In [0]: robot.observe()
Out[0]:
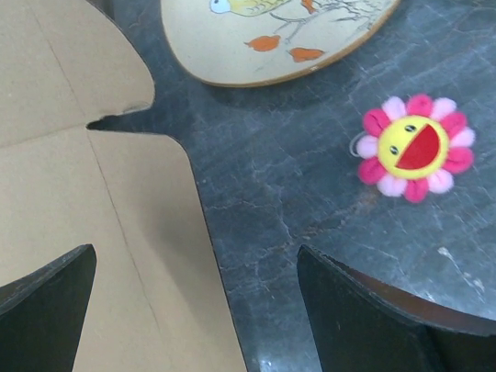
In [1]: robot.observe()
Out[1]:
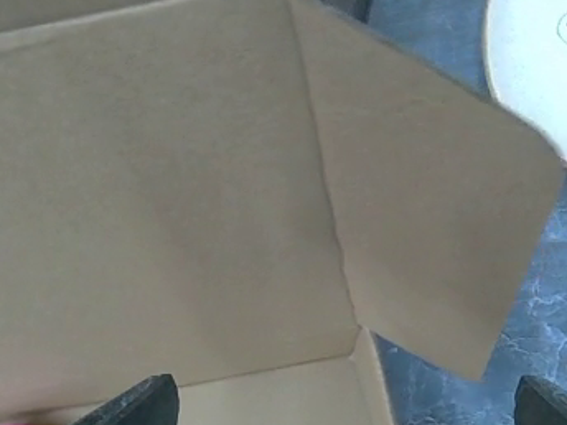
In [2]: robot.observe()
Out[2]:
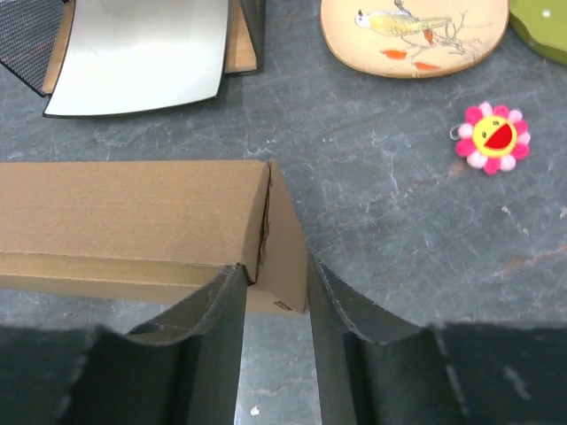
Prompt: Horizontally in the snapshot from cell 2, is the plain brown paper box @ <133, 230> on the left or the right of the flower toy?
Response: left

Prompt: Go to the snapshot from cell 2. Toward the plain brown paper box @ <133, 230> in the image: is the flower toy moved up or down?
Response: down

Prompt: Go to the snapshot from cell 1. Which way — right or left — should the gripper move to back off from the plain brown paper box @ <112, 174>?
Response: right

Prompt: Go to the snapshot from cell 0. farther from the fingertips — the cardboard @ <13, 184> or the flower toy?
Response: flower toy

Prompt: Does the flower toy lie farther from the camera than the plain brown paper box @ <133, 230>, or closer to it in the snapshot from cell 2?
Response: farther

